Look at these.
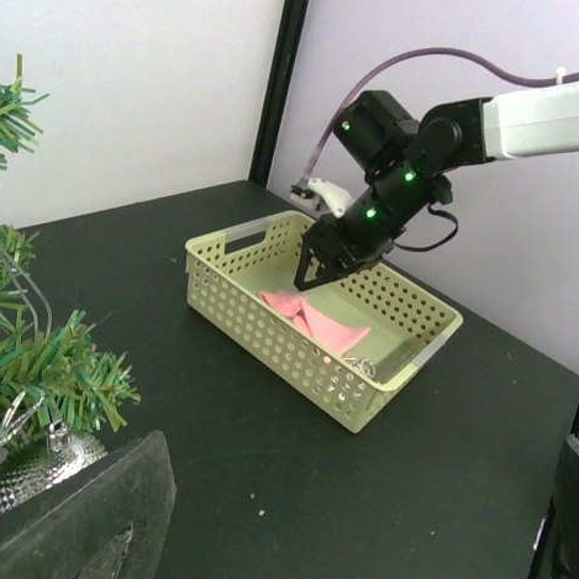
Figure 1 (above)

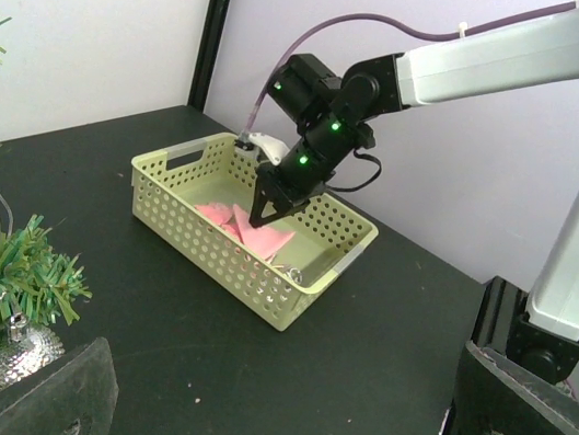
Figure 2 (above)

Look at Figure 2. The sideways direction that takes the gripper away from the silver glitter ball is right.
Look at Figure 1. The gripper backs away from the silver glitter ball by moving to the right.
